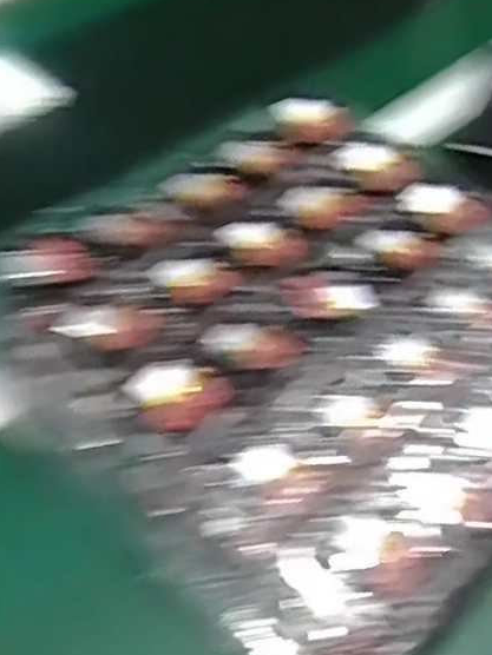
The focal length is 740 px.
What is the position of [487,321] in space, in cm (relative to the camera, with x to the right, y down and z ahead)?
(12.6, -0.3, 38.5)

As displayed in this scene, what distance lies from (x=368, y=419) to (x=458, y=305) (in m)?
0.092

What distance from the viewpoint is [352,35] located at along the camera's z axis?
59.42 inches

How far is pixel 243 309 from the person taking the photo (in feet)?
1.249

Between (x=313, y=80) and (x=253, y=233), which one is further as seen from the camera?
(x=313, y=80)

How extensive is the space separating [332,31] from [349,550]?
138.8 centimetres

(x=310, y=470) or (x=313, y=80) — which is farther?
(x=313, y=80)

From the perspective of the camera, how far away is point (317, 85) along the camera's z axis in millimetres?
1575

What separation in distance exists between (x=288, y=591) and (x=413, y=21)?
1.351m

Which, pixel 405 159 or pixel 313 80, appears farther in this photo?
pixel 313 80

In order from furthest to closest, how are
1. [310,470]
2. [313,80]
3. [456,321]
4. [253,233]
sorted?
[313,80], [253,233], [456,321], [310,470]

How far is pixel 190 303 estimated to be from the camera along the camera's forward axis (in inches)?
15.08

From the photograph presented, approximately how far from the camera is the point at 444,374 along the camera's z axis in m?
0.363

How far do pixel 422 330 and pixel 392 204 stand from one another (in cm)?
8.6

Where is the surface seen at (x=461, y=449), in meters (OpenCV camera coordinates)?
(0.100, 0.057, 0.334)

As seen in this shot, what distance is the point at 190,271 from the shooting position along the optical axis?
15.69 inches

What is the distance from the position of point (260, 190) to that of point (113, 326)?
0.135m

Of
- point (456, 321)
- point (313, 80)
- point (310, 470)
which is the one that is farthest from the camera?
point (313, 80)

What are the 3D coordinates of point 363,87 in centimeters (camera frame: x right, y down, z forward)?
(23.8, -47.2, 155.0)

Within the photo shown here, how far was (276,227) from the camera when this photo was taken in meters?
0.430

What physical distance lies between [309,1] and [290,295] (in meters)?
1.262

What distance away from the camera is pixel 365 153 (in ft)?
1.516

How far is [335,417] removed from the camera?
1.136 feet
